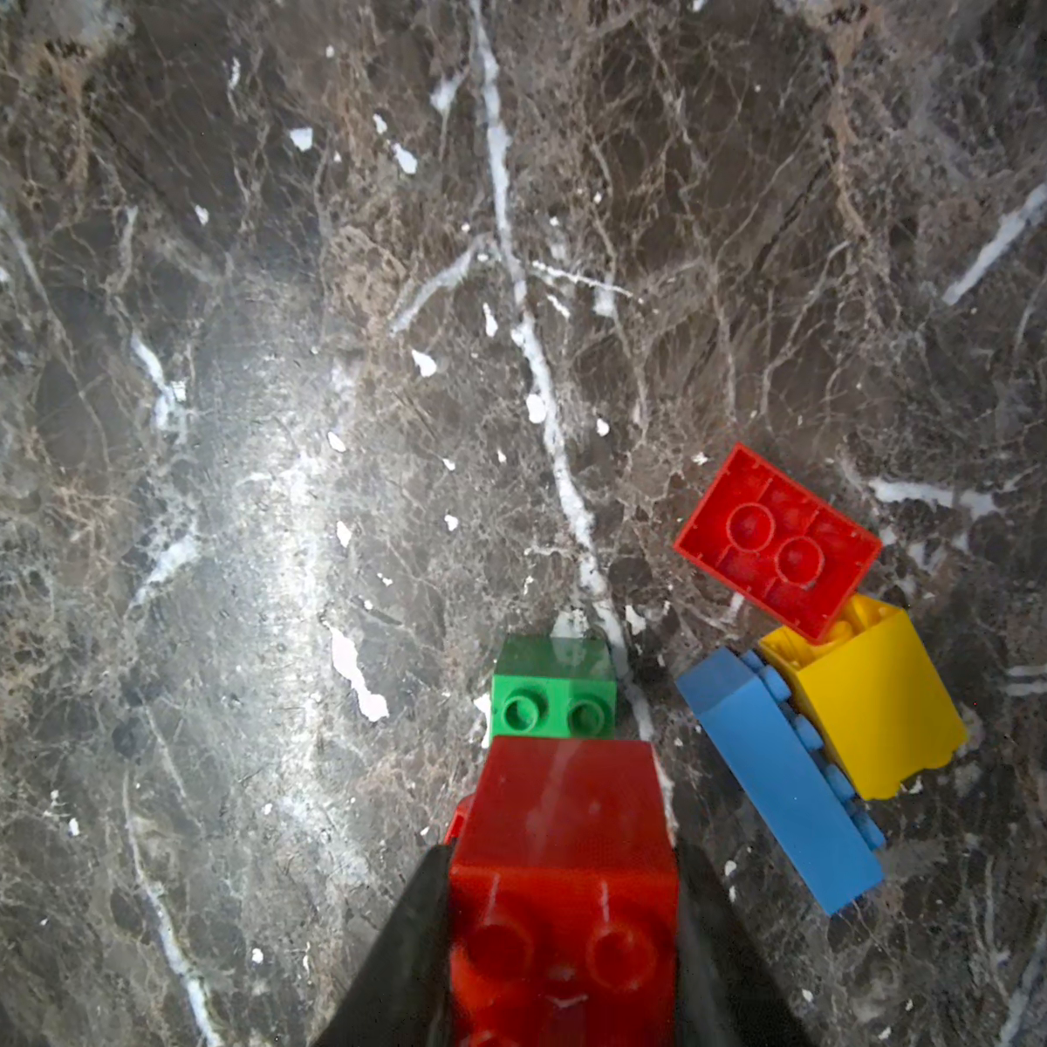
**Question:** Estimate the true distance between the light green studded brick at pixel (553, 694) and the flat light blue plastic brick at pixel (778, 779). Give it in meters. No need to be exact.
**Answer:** 0.06

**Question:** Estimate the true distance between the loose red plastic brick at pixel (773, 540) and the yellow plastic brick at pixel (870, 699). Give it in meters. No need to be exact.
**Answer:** 0.05

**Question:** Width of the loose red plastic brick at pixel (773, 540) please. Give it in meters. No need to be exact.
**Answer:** 0.03

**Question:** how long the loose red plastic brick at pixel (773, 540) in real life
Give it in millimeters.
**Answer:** 47

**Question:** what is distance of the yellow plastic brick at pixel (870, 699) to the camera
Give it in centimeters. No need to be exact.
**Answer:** 15

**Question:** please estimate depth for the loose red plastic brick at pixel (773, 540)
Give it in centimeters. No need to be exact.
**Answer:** 16

